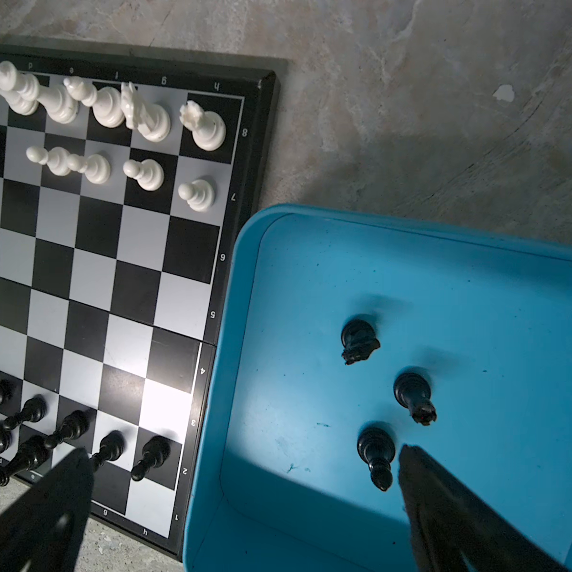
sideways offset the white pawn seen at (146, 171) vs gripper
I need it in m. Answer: Close to 0.05 meters left.
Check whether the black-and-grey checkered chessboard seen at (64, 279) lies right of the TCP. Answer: no
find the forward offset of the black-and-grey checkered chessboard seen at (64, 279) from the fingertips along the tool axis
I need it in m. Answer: Roughly 0.13 meters ahead of the tips.
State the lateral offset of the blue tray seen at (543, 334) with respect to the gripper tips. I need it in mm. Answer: Best guess: 147 millimeters right.
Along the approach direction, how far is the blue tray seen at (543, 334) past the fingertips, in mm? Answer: That'd be 66 millimeters.
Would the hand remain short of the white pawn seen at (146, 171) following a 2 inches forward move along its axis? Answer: yes
